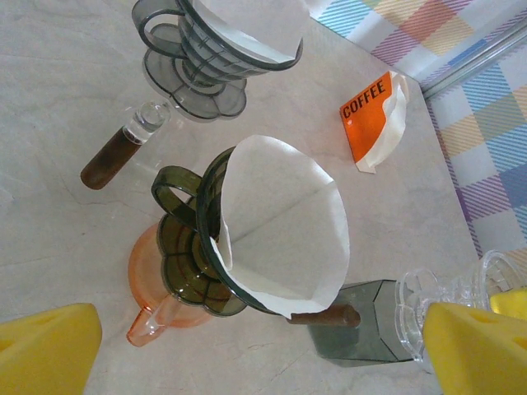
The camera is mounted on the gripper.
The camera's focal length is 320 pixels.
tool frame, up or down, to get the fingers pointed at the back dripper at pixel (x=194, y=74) up
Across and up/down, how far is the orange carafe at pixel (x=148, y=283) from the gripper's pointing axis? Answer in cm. 9.7 to the left / 11.8 down
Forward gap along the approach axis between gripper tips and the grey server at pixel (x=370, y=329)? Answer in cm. 15.6
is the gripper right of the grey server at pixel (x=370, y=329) no
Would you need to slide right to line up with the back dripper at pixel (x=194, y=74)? no
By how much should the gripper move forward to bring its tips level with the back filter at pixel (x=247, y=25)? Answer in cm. 15.4
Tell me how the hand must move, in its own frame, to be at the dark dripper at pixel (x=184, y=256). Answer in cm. 5.3 to the left / 6.6 down / 12.2 forward
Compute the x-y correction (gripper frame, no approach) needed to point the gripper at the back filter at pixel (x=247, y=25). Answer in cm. 0.7 to the left / 8.1 up
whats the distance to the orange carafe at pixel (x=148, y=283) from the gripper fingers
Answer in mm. 216
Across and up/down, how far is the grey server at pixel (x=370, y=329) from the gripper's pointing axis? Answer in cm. 10.8 to the right / 17.8 down
